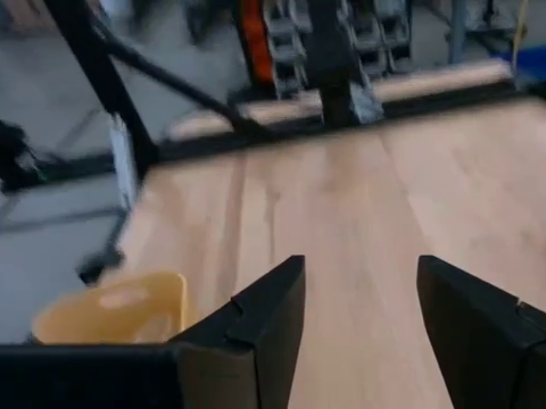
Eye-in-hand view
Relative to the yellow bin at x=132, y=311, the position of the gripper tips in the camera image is higher.
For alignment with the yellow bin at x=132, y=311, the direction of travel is left.
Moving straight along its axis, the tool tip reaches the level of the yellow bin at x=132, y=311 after 8.5 inches.
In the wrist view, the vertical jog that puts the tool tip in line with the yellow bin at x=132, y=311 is 7.0 inches down.
